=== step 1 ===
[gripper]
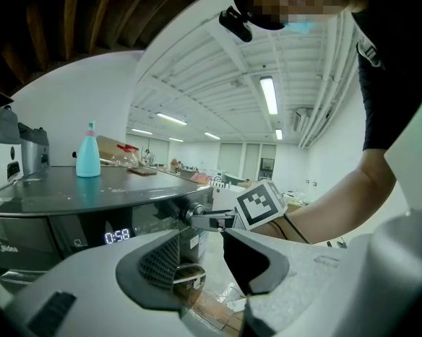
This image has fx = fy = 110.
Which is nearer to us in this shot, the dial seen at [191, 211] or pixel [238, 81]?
The dial seen at [191, 211]
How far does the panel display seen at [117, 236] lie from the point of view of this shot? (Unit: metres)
0.12 m
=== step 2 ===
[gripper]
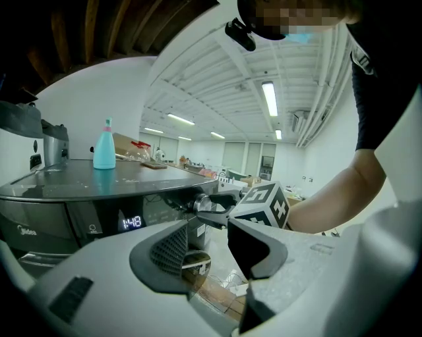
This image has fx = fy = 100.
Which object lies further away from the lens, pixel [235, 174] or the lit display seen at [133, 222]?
Pixel [235, 174]
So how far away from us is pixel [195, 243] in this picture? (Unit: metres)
0.27 m
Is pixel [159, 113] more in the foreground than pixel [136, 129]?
No
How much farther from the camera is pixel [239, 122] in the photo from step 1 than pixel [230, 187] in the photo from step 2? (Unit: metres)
0.99 m
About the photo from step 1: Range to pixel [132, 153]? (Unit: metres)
0.82 m
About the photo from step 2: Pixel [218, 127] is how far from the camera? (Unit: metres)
4.92 m
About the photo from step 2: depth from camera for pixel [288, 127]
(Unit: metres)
3.09 m
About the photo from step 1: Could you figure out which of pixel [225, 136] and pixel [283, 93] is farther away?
Pixel [225, 136]
